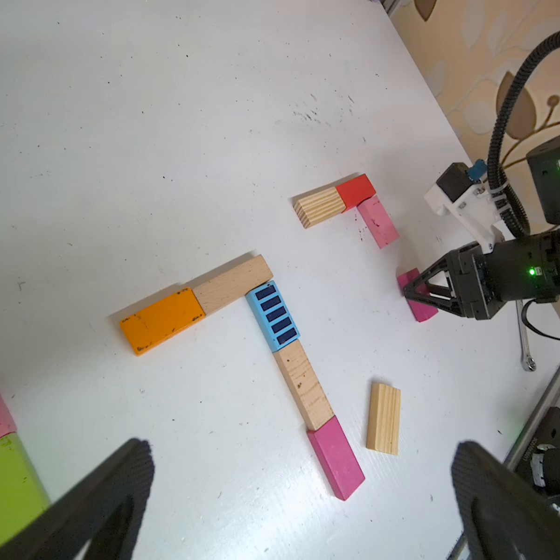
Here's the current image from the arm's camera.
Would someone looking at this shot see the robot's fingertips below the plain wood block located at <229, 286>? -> yes
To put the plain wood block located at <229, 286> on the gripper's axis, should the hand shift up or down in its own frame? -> down
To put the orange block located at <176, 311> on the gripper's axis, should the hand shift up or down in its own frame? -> down
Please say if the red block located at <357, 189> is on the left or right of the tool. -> right
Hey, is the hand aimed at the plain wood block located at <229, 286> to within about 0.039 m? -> no
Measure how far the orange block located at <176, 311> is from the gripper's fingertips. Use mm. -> 192 mm
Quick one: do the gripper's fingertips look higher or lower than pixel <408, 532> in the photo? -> higher
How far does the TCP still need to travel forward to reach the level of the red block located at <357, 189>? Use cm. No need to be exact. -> 34 cm
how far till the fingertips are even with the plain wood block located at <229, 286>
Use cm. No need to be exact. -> 19 cm
